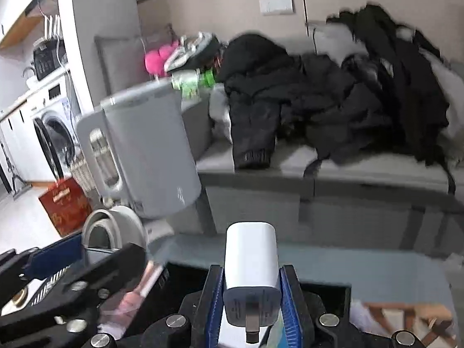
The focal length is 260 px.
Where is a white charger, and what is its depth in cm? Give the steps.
Location: (251, 296)
Edge pixels: (225, 282), (279, 282)
Apparent span = 279 − 225 = 54 px
Actual span ≈ 2.3 cm
Distance = focal length × actual span ÷ apparent span = 260 × 2.3 ÷ 54 = 11.1 cm
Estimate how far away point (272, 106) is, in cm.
79.6
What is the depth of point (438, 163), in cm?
62.4
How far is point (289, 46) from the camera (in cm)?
103.4
